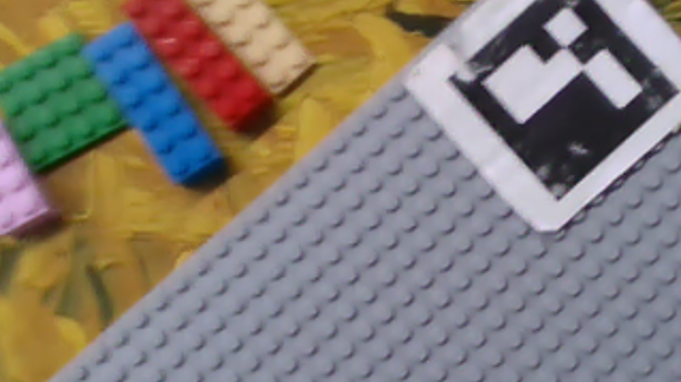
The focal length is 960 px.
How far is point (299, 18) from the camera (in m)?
0.29
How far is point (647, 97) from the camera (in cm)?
28.8
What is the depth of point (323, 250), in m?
0.28
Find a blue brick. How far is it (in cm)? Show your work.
Position in the image: (127, 69)
Opposite edges: (104, 35), (205, 178)
Span in the image = sqrt((205 - 104)^2 + (178 - 35)^2) = 175 px
Actual span ≈ 5.1 cm
Distance from the camera = focal length * actual span / span in the image = 960 * 5.1 / 175 = 28.0 cm
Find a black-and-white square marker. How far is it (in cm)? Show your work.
Position in the image: (560, 82)
Opposite edges: (472, 160), (646, 3)
Span in the image = sqrt((646 - 472)^2 + (160 - 3)^2) = 234 px
Actual span ≈ 7.0 cm
Distance from the camera = focal length * actual span / span in the image = 960 * 7.0 / 234 = 28.7 cm
